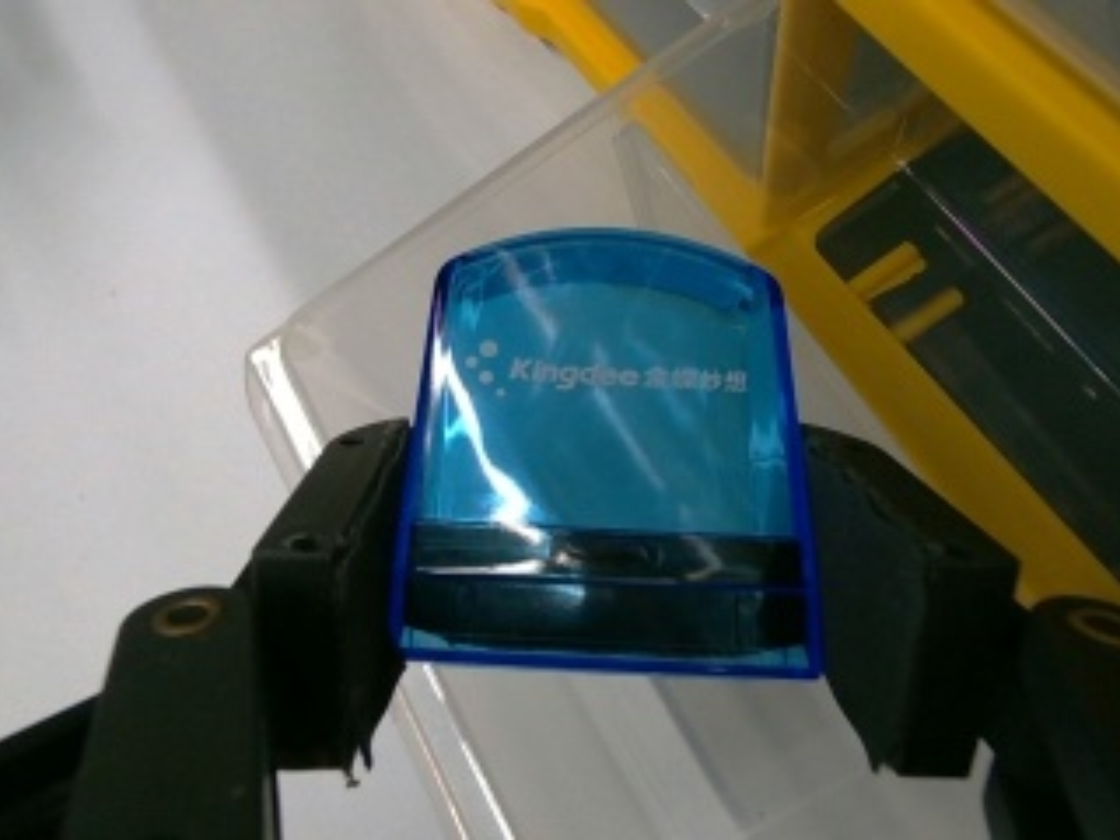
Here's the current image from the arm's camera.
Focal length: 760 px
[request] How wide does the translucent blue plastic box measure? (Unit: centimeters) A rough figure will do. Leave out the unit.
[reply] 4
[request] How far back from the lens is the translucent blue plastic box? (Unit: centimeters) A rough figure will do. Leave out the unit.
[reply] 8
